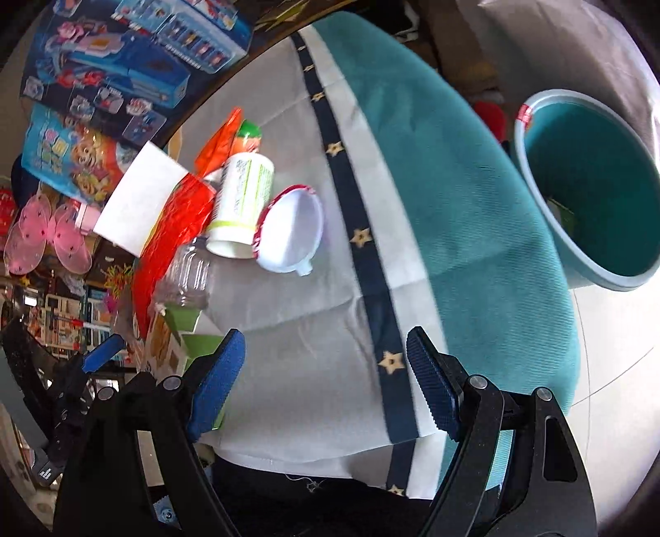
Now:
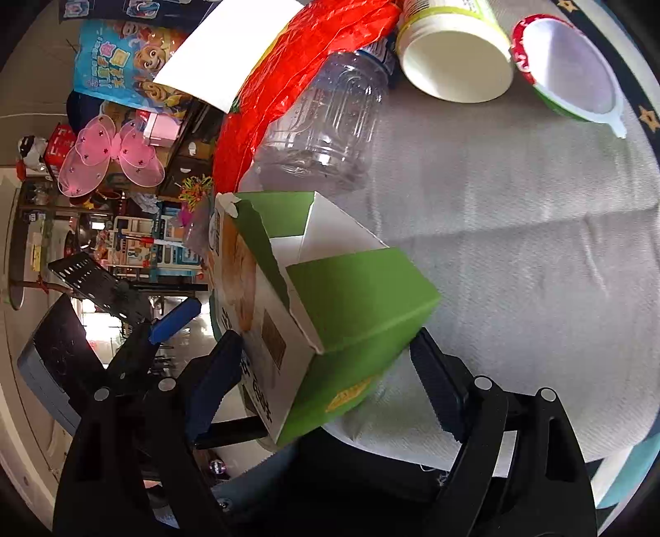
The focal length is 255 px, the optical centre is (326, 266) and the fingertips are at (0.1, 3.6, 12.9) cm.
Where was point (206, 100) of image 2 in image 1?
[123, 247]
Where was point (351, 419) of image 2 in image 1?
[218, 432]
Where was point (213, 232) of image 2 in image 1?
[136, 326]
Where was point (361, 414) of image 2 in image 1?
[220, 429]
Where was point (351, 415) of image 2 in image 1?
[216, 430]
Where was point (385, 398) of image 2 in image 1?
[230, 417]
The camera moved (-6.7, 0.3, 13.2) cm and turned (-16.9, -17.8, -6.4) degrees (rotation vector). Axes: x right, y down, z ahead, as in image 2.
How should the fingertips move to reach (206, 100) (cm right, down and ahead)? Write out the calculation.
Same point in image 1: (123, 247)
Lens distortion: too large to triangulate
Depth ≈ 14.7 cm
Right of the camera ≈ -9.1 cm
Down from the camera ≈ -12.5 cm
From the fingertips = (right, down, depth) − fingertips = (-9.1, -12.5, 14.7) − (0.1, 3.6, 12.9) = (-9.2, -16.1, 1.8) cm
Between the fingers? no
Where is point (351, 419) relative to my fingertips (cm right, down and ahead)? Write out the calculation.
Same point in image 1: (218, 432)
Lens distortion: too large to triangulate
Depth ≈ 13.3 cm
Right of the camera ≈ 1.5 cm
Down from the camera ≈ 9.2 cm
From the fingertips = (right, down, depth) − fingertips = (1.5, 9.2, 13.3) − (0.1, 3.6, 12.9) = (1.4, 5.6, 0.4) cm
Between the fingers? no
